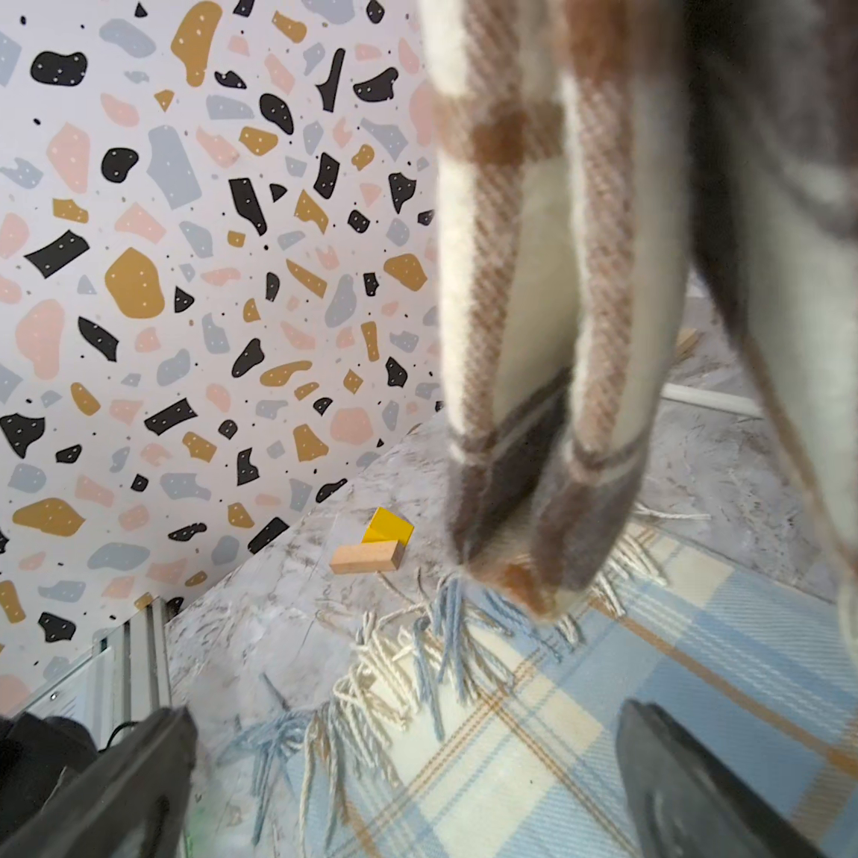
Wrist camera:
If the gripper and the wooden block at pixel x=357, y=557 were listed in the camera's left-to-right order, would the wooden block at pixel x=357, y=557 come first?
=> Yes.
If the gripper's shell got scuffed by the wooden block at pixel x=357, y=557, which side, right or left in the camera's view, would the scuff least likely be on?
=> Right.
